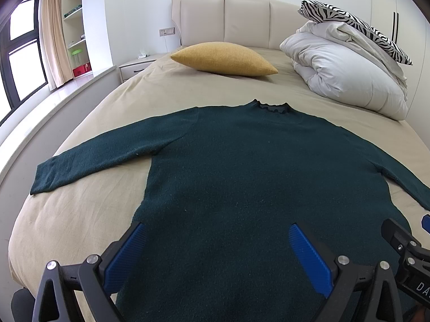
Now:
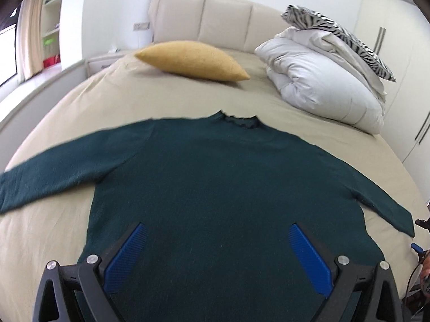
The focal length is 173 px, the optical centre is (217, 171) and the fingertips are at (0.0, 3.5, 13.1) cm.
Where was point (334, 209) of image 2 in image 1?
[360, 180]
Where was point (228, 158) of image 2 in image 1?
[265, 135]
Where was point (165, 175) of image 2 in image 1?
[213, 148]
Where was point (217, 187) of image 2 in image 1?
[257, 157]
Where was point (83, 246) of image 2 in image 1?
[139, 204]
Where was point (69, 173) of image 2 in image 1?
[126, 150]
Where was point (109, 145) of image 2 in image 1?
[161, 128]
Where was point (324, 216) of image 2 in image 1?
[352, 185]
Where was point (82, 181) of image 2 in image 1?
[139, 154]
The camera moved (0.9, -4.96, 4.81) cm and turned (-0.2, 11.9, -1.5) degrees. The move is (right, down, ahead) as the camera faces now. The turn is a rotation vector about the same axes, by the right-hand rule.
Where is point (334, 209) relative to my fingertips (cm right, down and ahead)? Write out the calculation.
Same point in image 1: (360, 180)
Lens distortion: too large to triangulate
Estimated depth ~ 26.2 cm
Right of the camera ~ 21.6 cm
Down from the camera ~ 7.0 cm
From the fingertips = (right, down, depth) - fingertips = (21.6, 7.0, 26.2) - (0.0, 3.5, 13.1) = (21.6, 3.5, 13.1) cm
Between the fingers? no
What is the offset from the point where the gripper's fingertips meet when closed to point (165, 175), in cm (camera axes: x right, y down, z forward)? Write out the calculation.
Same point in image 1: (213, 148)
Lens distortion: small
With the camera's turn undone = (213, 148) rotated by (0.2, -11.9, 1.5) degrees = (177, 146)
Parallax in y = 146 - 175 = -29 px
Pixels from centre = 146 - 171 = -25 px
Depth = (focal length * move down - pixels from centre * move ahead) / parallax = (173 * (-4.96) - (-25) * 4.81) / (-29) = (-858.08 - (-120.25)) / (-29) = -737.83 / (-29) = 25.4 cm
Right of the camera ~ -7.9 cm
Down from the camera ~ 0.6 cm
From the fingertips = (right, down, depth) - fingertips = (-7.9, 0.6, 25.4) - (0.0, 3.5, 13.1) = (-7.9, -2.9, 12.3) cm
Between the fingers? no
